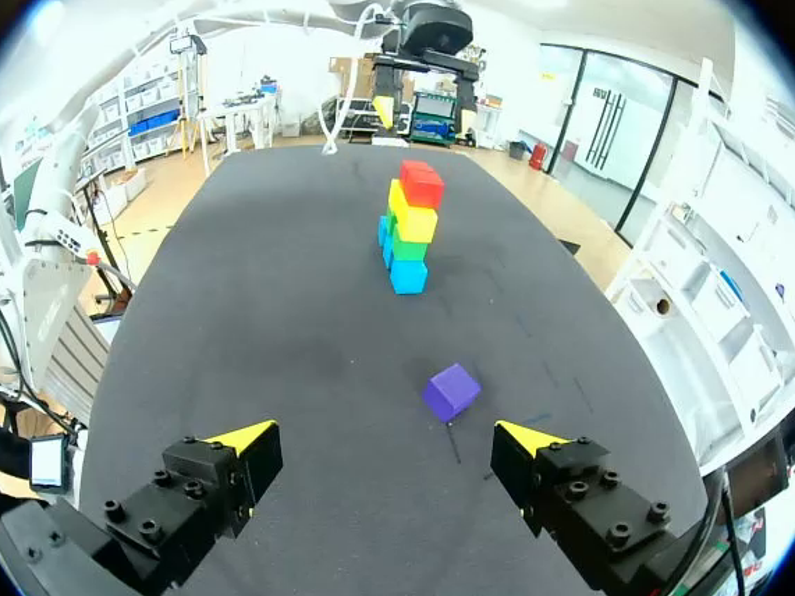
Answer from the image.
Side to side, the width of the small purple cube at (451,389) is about 38 millimetres.
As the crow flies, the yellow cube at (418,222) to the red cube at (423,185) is 36 millimetres.
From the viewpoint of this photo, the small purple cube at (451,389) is 211 millimetres away.
